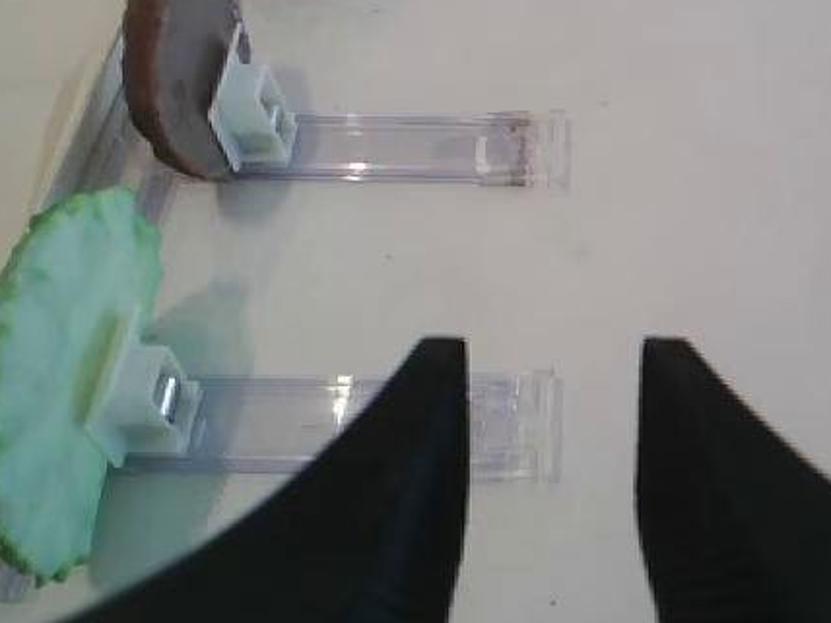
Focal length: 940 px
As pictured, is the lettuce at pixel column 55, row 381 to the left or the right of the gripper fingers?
left
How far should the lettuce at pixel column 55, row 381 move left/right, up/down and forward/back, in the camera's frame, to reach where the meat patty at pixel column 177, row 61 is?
6mm to the right, 101mm up, 71mm forward
